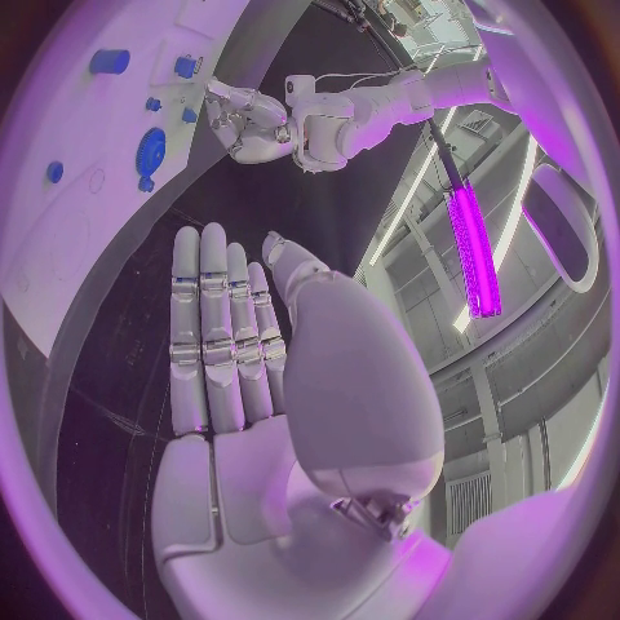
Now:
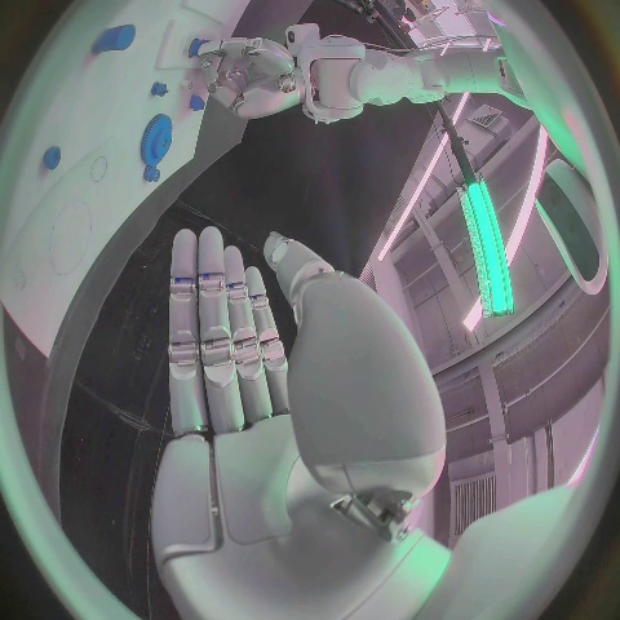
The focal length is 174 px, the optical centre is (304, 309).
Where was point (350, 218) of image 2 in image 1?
[341, 224]
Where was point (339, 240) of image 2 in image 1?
[330, 246]
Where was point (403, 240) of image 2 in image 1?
[395, 245]
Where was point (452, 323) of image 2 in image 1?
[444, 325]
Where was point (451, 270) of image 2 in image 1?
[442, 274]
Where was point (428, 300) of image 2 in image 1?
[419, 303]
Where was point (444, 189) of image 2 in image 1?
[435, 194]
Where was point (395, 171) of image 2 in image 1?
[385, 177]
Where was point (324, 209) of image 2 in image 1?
[315, 216]
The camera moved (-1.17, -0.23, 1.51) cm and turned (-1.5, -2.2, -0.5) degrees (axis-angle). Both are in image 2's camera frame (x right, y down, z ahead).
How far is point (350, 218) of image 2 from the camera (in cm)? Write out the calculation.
In image 1: (341, 224)
Lens distortion: too large to triangulate
Depth by eye ≈ 121.1 cm
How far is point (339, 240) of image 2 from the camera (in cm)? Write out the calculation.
In image 1: (330, 246)
Lens distortion: too large to triangulate
Depth by eye ≈ 128.8 cm
